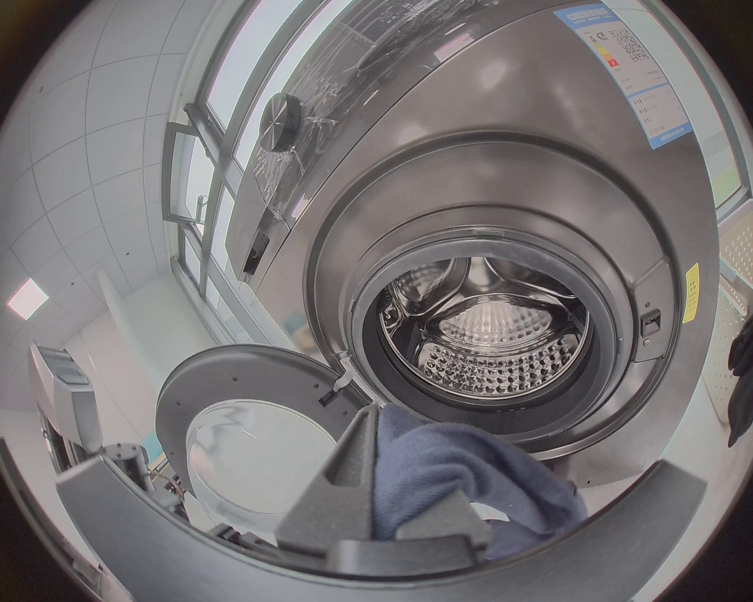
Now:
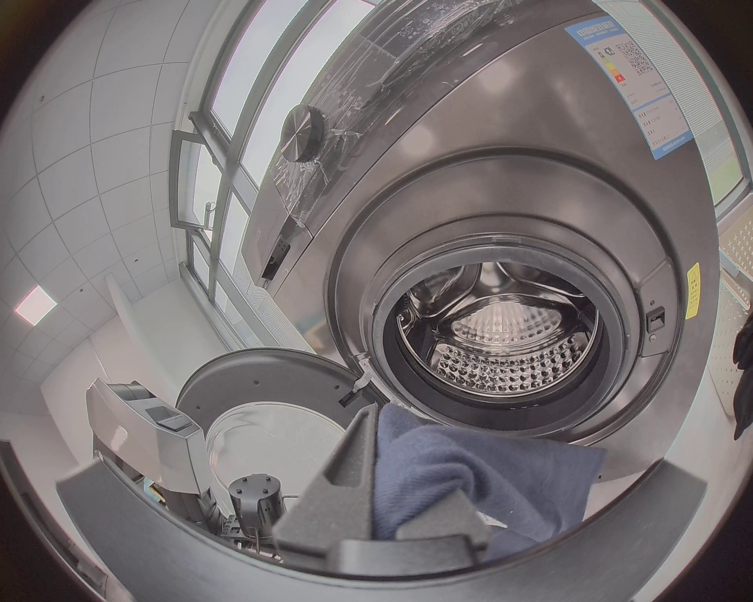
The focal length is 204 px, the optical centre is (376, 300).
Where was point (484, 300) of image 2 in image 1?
[473, 299]
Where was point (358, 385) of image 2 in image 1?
[339, 384]
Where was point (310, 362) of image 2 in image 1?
[290, 359]
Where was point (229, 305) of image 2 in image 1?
[220, 300]
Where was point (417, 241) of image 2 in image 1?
[395, 234]
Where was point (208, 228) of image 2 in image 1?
[200, 222]
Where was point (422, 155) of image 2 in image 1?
[401, 140]
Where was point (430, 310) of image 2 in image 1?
[418, 309]
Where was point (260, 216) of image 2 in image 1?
[241, 208]
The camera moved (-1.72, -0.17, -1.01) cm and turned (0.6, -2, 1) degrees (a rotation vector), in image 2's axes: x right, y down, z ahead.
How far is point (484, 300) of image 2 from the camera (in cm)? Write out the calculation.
Same point in image 1: (473, 299)
Lens distortion: small
With the camera's turn undone = (473, 299) rotated by (-0.6, 2, -1) degrees = (482, 299)
Parallax in x = 482 − 484 = -2 px, too small to triangulate
Depth ≈ 47.1 cm
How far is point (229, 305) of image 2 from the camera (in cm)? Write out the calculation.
Same point in image 1: (220, 300)
Lens distortion: too large to triangulate
Depth ≈ 289.9 cm
